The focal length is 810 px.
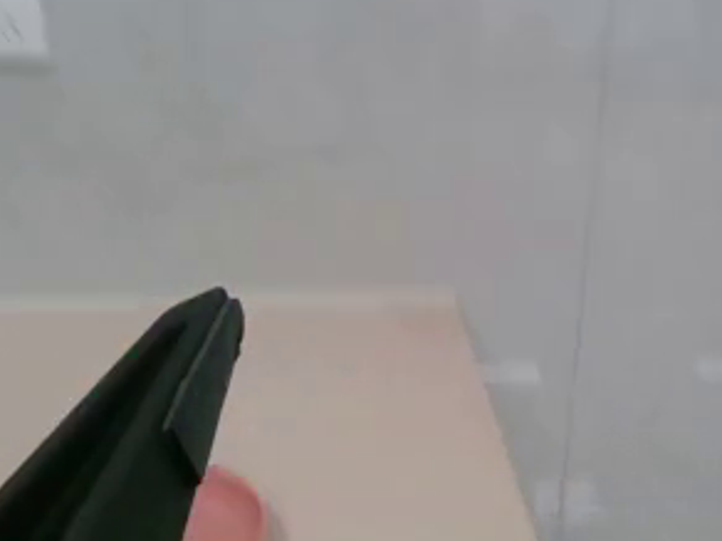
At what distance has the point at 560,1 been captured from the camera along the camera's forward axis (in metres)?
0.89

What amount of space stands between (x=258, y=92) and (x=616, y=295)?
19.87 inches

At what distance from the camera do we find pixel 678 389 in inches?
42.39

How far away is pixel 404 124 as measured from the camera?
94.4 centimetres

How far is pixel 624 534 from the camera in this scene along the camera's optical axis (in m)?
1.18

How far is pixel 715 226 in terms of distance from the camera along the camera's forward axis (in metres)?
0.98

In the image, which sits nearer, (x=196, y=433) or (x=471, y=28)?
(x=196, y=433)

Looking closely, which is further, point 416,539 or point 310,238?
point 310,238

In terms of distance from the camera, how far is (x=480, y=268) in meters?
1.01

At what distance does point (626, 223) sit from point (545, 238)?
0.346ft

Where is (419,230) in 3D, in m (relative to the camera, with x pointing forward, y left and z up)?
(0.992, -0.072, 0.046)

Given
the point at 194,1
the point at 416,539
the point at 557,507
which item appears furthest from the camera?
the point at 557,507

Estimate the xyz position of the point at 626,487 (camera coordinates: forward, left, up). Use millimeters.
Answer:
(1142, -393, -325)

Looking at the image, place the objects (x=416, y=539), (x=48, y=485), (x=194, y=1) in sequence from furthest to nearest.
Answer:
1. (x=194, y=1)
2. (x=416, y=539)
3. (x=48, y=485)

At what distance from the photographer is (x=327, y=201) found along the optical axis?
0.98 metres

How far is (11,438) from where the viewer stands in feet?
2.33

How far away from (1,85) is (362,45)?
0.38 metres

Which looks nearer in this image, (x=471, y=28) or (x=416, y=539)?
(x=416, y=539)

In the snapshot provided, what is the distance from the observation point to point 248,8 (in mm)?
902

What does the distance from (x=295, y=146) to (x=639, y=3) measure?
420 millimetres

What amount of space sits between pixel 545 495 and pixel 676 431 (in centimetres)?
21.4

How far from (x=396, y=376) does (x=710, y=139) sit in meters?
0.50

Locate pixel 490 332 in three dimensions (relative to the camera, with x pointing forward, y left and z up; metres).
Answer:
(1.044, -0.170, -0.082)
